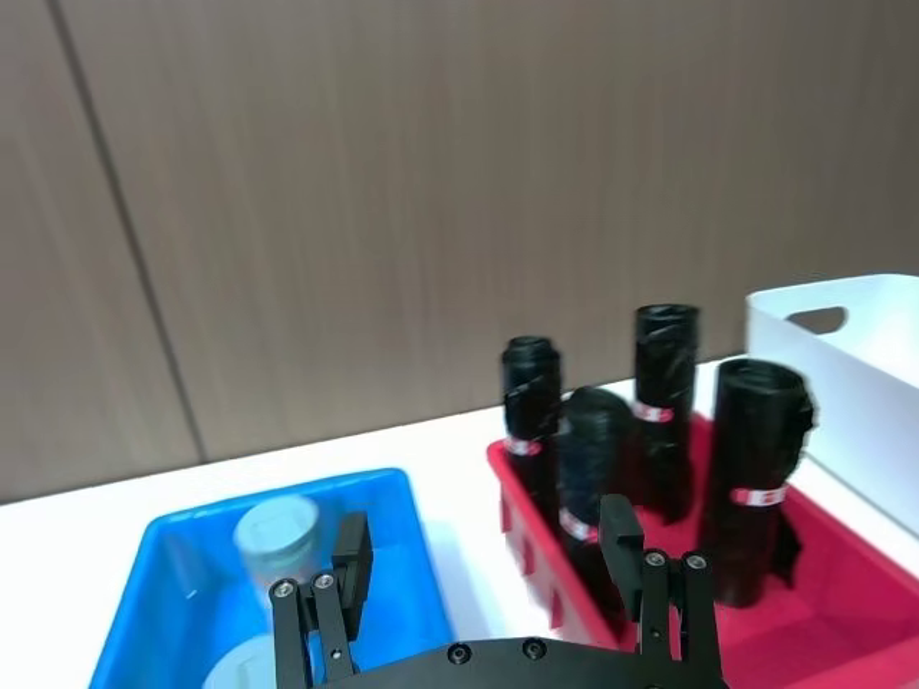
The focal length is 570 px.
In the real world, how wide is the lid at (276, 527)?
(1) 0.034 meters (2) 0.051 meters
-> (2)
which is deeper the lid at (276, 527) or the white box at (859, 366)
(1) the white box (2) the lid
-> (1)
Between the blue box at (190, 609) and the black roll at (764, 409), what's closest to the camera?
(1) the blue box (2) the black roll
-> (2)
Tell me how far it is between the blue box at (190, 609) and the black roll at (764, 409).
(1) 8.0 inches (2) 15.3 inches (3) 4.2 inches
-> (2)
